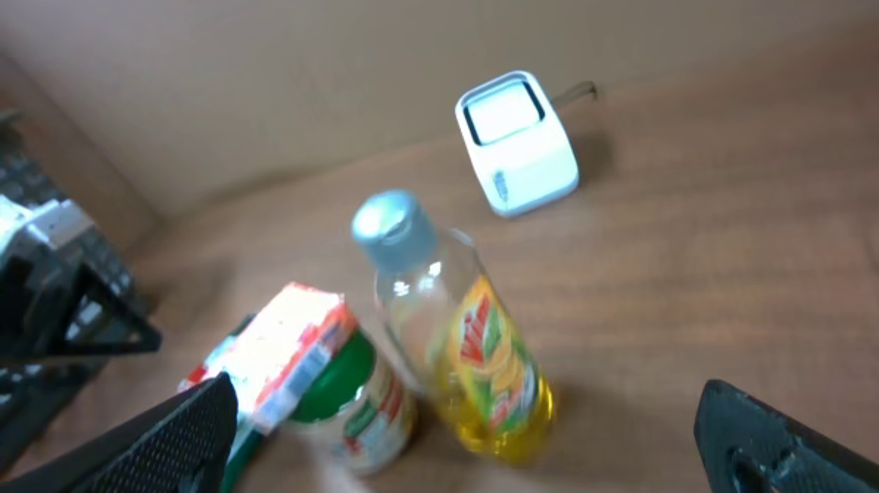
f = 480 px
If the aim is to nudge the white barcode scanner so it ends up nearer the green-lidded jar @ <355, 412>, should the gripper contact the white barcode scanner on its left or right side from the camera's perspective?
right

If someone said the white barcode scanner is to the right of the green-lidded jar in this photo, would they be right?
yes

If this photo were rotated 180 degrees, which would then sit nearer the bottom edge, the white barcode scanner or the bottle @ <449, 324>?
the white barcode scanner

